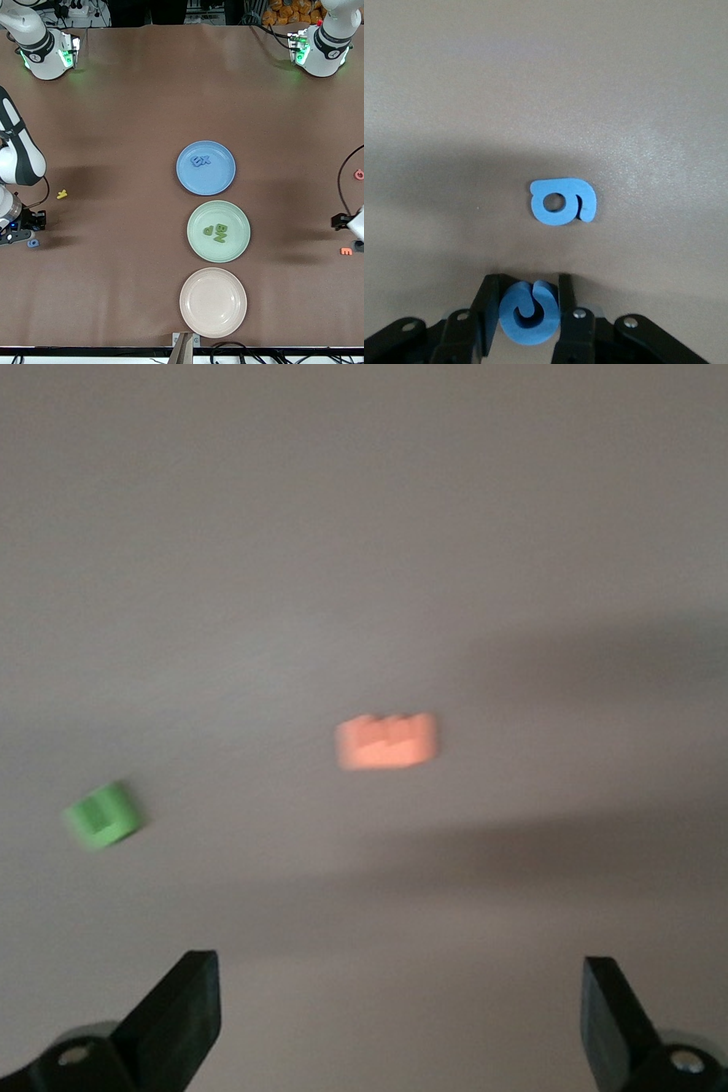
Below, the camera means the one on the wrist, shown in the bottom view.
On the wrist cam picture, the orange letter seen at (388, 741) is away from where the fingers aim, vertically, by 2.3 inches up.
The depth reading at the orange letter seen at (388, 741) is 10.0 inches.
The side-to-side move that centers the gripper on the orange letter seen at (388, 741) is 0.4 inches to the left.
